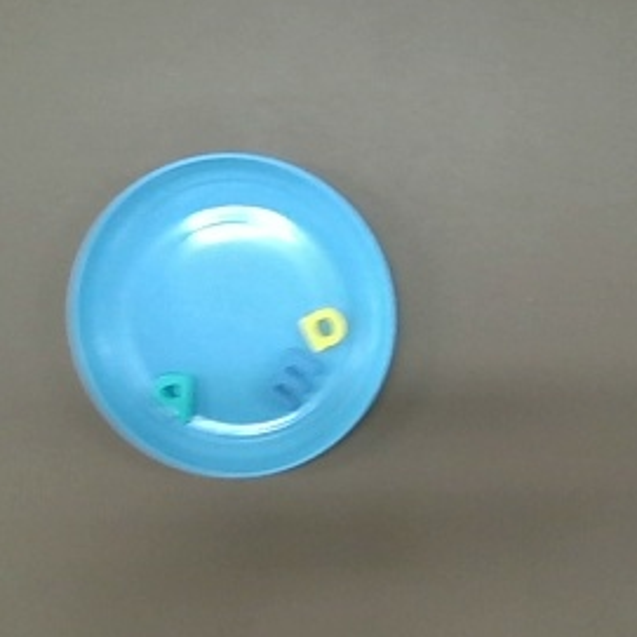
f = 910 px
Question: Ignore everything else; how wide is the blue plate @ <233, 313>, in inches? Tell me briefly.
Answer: Maybe 7.8 in.

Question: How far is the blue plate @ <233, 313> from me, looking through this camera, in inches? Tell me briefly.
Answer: Approximately 22.4 in.

